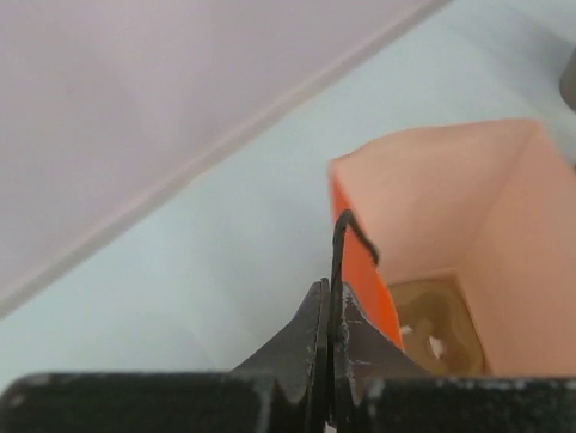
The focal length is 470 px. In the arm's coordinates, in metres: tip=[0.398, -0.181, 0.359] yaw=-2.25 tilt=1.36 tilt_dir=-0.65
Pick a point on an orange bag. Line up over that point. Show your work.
Orange bag: at (479, 203)
Going straight down, the gripper lands at: (382, 416)
Gap right in the image: about 0.079 m
Gap up in the image: about 0.105 m
Image right, in the arm's axes = (cos(yaw), sin(yaw)) = (cos(-2.25), sin(-2.25)) = (-0.628, -0.778)
Image up, in the arm's axes = (-sin(yaw), cos(yaw)) = (0.778, -0.628)
Move = gap right * image right + gap up * image up = 0.079 * (-0.628, -0.778) + 0.105 * (0.778, -0.628) = (0.032, -0.127) m
New position = tip + move = (0.398, -0.181) + (0.032, -0.127) = (0.430, -0.308) m
Distance to move = sqrt(0.032^2 + (-0.127)^2) = 0.131 m
Lined up to begin with (within 0.02 m)? 0.131 >= 0.02, so no
